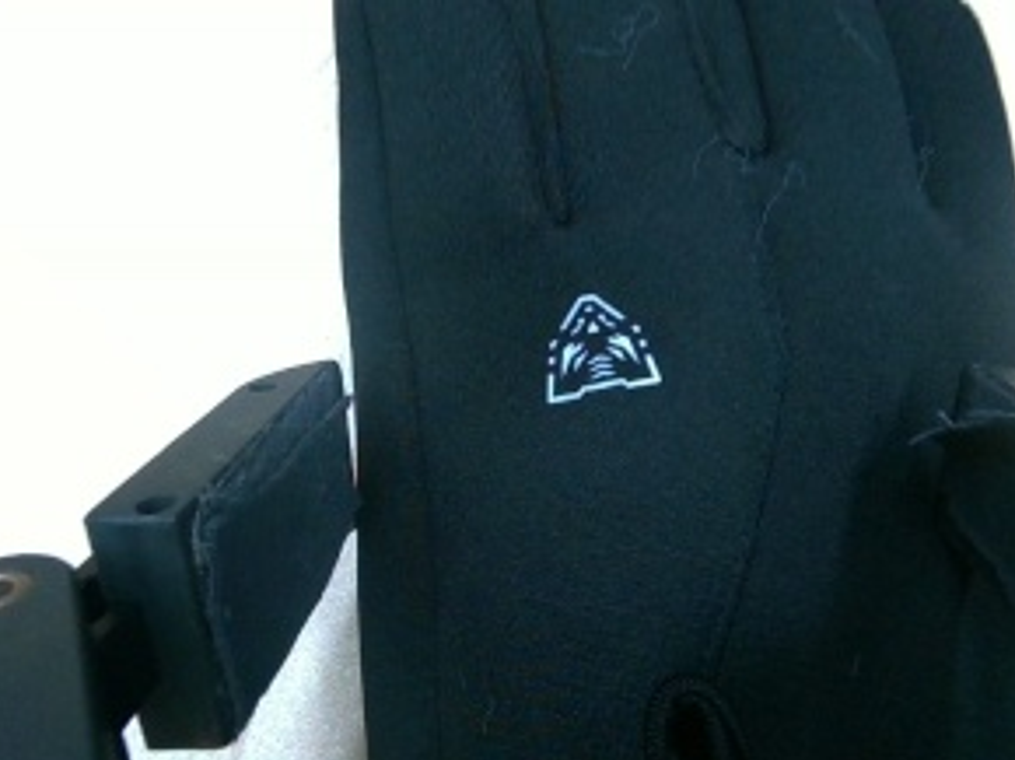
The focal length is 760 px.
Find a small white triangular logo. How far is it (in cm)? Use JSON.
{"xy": [603, 351], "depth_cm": 10.8}
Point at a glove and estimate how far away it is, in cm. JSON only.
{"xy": [624, 527], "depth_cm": 10.1}
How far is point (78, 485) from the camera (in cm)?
11.3
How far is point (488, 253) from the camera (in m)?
0.113
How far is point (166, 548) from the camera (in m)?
0.065
